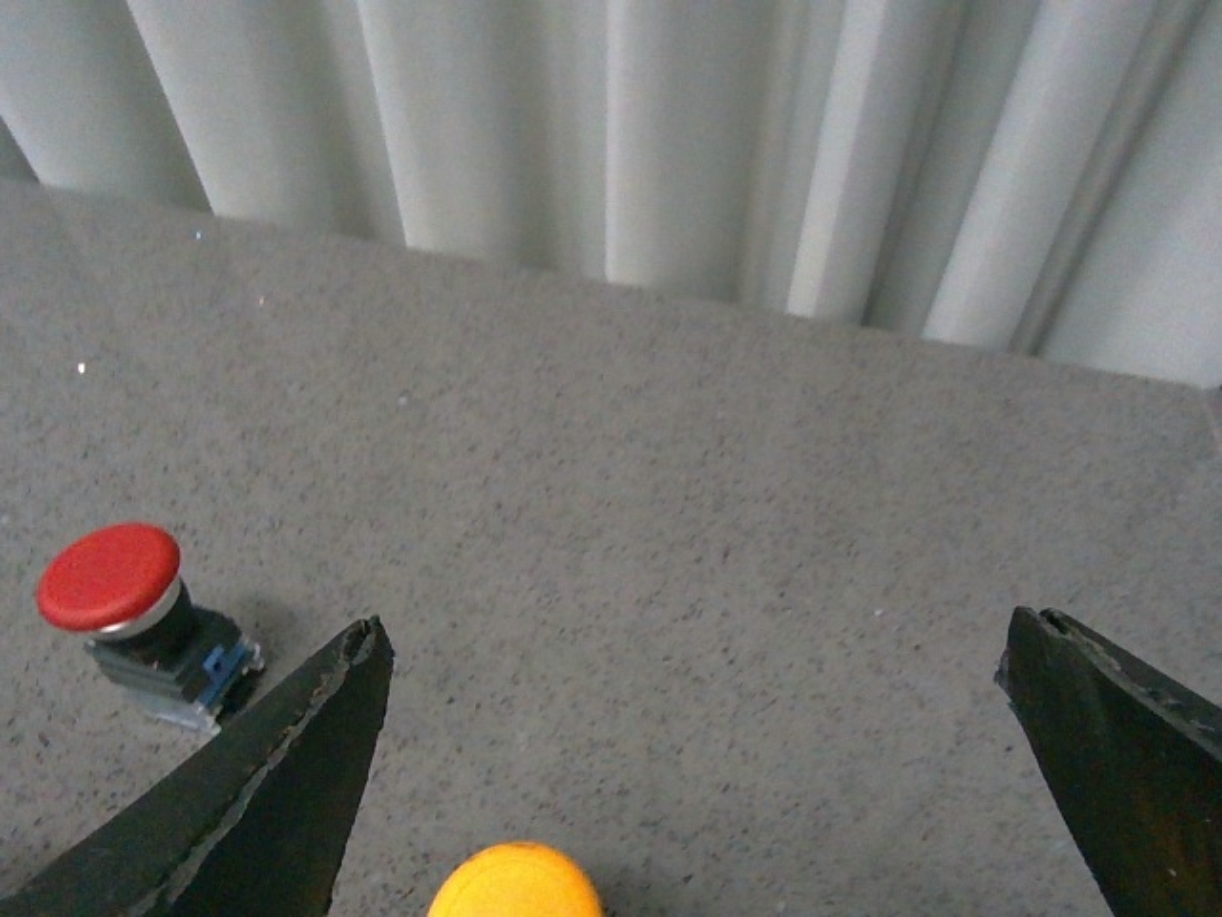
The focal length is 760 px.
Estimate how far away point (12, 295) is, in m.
0.464
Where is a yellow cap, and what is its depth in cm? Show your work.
Position in the image: (514, 881)
Endpoints: (447, 878), (590, 878)
Size in pixels = 590 − 447 = 143 px
Physical size ≈ 3.2 cm
Depth = focal length × physical size ÷ size in pixels = 760 × 3.2 ÷ 143 = 17.0 cm
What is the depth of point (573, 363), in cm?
41.6
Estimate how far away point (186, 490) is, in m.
0.351
